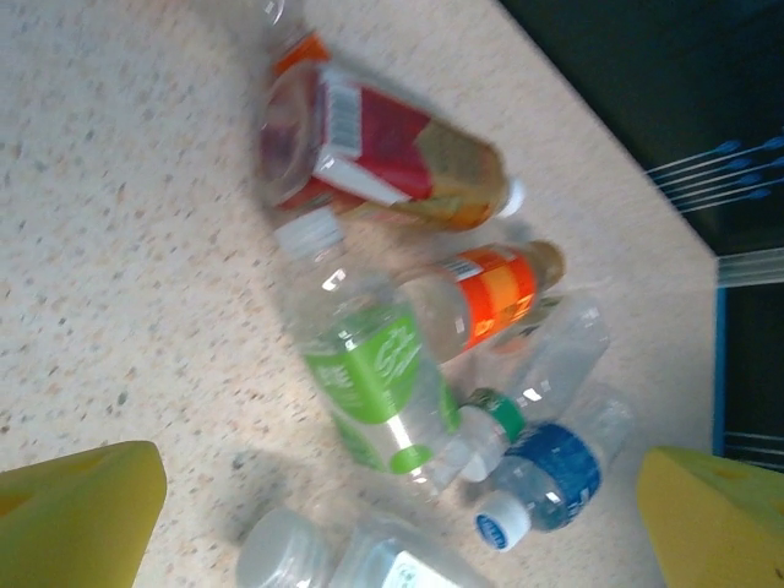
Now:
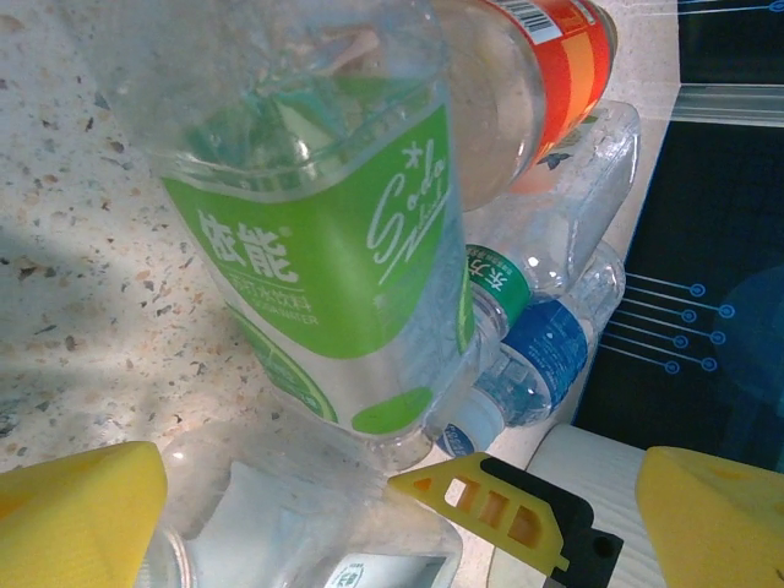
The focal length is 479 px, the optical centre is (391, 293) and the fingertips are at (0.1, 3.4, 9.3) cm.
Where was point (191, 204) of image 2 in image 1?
[314, 363]
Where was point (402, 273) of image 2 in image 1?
[397, 382]
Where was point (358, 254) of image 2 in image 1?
[372, 373]
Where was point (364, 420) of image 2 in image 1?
[394, 464]
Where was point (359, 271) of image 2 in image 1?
[374, 380]
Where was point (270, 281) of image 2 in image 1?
[342, 389]
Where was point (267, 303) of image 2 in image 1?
[343, 401]
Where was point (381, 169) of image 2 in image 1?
[379, 339]
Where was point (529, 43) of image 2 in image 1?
[455, 280]
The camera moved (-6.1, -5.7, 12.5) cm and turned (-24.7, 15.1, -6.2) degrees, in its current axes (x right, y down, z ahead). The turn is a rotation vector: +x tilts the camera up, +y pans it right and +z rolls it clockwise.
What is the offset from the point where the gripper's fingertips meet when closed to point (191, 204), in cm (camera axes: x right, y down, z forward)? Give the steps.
Match in image 1: (314, 363)
Lens distortion: small
Corrected for the turn = (314, 363) rotated by (24.7, -15.1, 6.2) degrees = (172, 130)
Shift in y = 130 − 204 = -74 px
Pixels from centre = 130 − 293 = -163 px
Depth = (focal length × move down − pixels from centre × move ahead) / shift = (479 × (-5.7) − (-163) × 12.5) / (-74) = (-2730.3 − (-2037.5)) / (-74) = -692.8 / (-74) = 9.4 cm
Right of the camera = (x − centre x) × depth / focal length = (191 − 391) × 9.4 / 479 = -3.9 cm
Down from the camera = (y − centre y) × depth / focal length = (204 − 293) × 9.4 / 479 = -1.7 cm
Offset = (right, down, depth) − fingertips = (-3.9, -1.7, 9.4) − (0.1, 3.4, 9.3) = (-4.0, -5.1, 0.1) cm
Between the fingers? no
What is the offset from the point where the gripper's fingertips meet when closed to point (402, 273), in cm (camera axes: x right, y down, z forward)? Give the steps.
Match in image 1: (397, 382)
Lens distortion: small
Corrected for the turn = (397, 382) rotated by (24.7, -15.1, 6.2) degrees = (267, 163)
Shift in x = 267 − 402 = -135 px
Pixels from centre = 267 − 391 = -124 px
Depth = (focal length × move right − pixels from centre × move ahead) / shift = (479 × (-6.1) − (-124) × 12.5) / (-135) = (-2921.9 − (-1550)) / (-135) = -1371.9 / (-135) = 10.2 cm
Right of the camera = (x − centre x) × depth / focal length = (402 − 391) × 10.2 / 479 = 0.2 cm
Down from the camera = (y − centre y) × depth / focal length = (273 − 293) × 10.2 / 479 = -0.4 cm
Offset = (right, down, depth) − fingertips = (0.2, -0.4, 10.2) − (0.1, 3.4, 9.3) = (0.1, -3.8, 0.9) cm
Between the fingers? no
